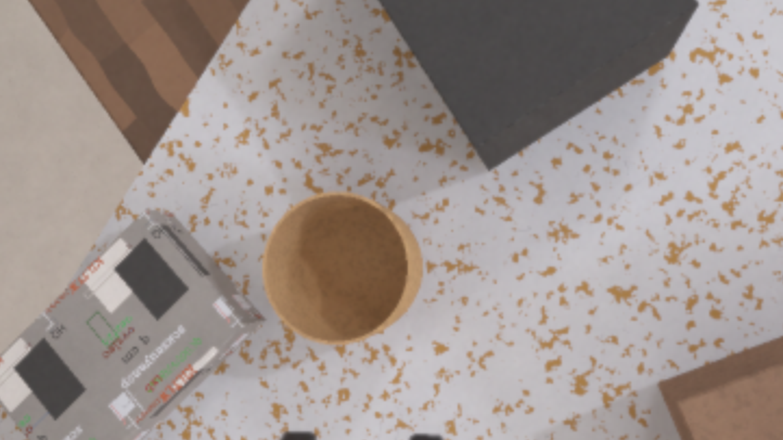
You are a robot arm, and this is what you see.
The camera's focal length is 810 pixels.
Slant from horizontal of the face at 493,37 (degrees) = 0 deg
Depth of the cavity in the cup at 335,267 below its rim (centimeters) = 3.6 cm
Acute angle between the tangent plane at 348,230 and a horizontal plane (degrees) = 0 deg
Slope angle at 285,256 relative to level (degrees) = 88 deg
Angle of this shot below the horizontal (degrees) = 79 deg
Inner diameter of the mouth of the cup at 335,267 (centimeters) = 5.1 cm
